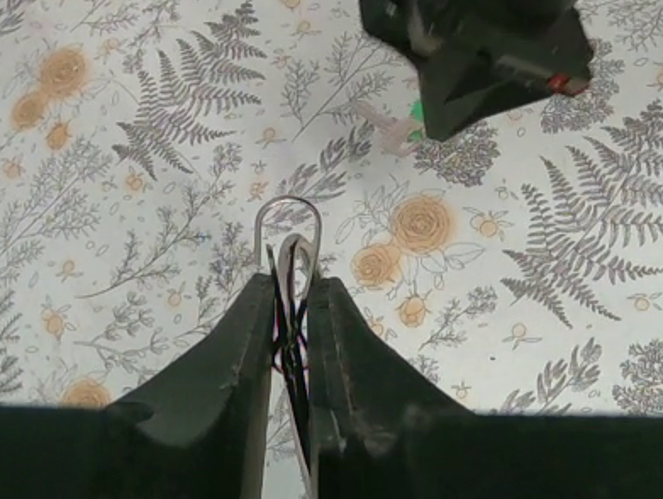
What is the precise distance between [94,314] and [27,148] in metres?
0.150

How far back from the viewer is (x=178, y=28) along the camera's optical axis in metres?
0.504

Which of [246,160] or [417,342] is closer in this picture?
[417,342]

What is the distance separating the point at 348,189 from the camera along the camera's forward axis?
0.451 meters

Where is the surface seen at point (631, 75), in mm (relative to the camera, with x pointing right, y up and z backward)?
(197, 114, -432)

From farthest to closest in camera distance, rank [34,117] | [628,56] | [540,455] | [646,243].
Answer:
1. [34,117]
2. [628,56]
3. [646,243]
4. [540,455]

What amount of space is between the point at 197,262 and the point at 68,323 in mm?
104

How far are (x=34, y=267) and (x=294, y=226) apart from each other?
19.9cm

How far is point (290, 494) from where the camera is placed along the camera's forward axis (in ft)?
1.363

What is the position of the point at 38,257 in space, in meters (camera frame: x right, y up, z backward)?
(-0.219, -0.006, -0.483)

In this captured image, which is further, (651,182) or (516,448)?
(651,182)

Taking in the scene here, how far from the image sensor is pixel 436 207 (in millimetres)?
437

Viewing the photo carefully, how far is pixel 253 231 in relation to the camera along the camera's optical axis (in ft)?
1.498

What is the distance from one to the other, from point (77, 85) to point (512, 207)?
34.5 centimetres

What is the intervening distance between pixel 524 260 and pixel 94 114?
33.6 centimetres

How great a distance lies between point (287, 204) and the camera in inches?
17.97

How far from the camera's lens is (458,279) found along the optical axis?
1.394ft

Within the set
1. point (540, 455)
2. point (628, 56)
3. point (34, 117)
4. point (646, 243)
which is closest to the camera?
point (540, 455)

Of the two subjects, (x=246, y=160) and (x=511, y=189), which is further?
(x=246, y=160)

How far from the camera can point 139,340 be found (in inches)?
17.90

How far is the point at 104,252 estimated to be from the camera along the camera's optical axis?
1.555ft

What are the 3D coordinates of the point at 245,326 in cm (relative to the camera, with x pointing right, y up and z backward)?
(-1.4, -1.2, -10.7)

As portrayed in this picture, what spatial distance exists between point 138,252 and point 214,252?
5.8cm
